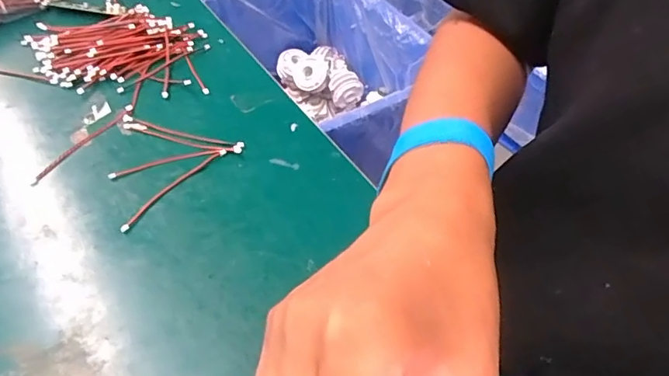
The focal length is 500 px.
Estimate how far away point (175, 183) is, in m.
0.404
